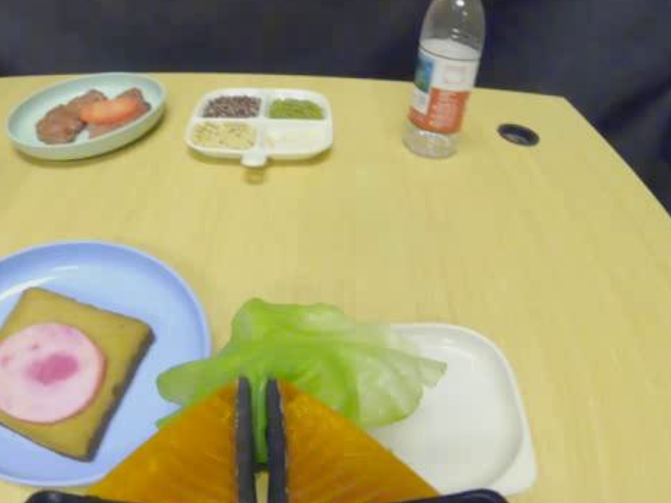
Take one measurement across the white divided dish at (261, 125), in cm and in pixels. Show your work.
Actual size ≈ 16.6 cm
Opposite edges: (185, 128), (333, 128)
Size in pixels = 333 - 185 = 148 px
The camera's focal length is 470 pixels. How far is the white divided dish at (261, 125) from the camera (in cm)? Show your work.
Depth = focal length * actual size / size in pixels = 470 * 16.6 / 148 = 52.7 cm
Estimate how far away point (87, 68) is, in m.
0.781
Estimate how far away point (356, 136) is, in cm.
53.5
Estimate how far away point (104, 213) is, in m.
0.408
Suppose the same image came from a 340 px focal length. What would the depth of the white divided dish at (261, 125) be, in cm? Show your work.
Depth = focal length * actual size / size in pixels = 340 * 16.6 / 148 = 38.1 cm
